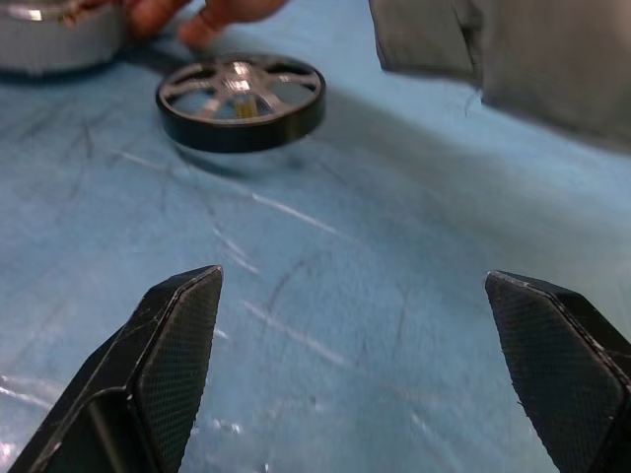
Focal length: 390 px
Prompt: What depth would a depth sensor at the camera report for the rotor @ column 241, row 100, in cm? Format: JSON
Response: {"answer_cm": 21.4}

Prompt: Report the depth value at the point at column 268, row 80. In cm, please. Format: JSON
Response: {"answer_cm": 22.3}

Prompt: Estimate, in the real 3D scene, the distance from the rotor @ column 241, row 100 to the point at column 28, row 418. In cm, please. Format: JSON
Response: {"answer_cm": 17.0}

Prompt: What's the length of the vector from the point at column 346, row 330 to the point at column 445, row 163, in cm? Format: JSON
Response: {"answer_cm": 14.7}

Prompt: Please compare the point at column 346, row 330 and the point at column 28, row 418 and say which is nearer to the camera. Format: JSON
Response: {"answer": "point at column 28, row 418"}

